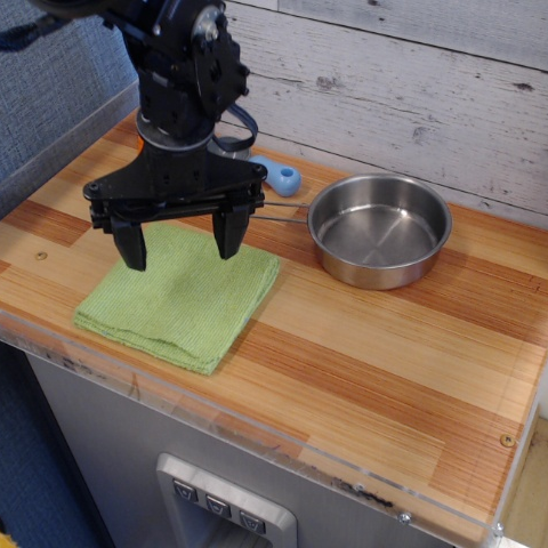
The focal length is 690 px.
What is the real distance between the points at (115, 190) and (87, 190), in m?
0.015
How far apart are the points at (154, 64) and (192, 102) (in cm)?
2.4
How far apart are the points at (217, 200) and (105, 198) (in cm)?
6.5
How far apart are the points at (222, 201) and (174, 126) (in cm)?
7.6
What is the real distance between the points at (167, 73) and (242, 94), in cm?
4.6
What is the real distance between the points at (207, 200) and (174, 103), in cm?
8.8
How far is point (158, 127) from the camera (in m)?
0.350
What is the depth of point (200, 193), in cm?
38.9
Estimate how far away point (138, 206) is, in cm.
40.0
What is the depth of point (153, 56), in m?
0.330
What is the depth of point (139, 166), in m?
0.394
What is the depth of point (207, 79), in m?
0.317
